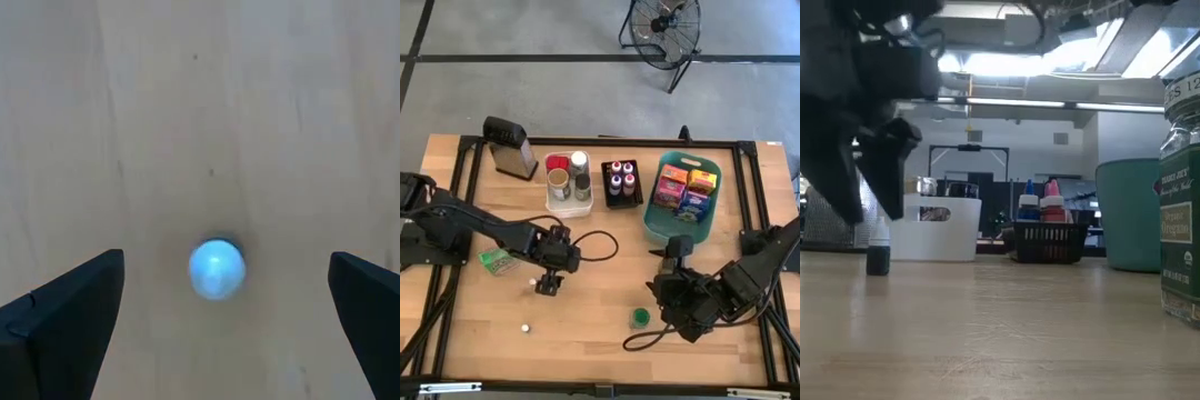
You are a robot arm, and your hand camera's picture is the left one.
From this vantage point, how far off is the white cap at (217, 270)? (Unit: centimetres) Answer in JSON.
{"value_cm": 10.6}
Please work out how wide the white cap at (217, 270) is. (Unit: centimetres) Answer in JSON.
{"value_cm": 1.8}
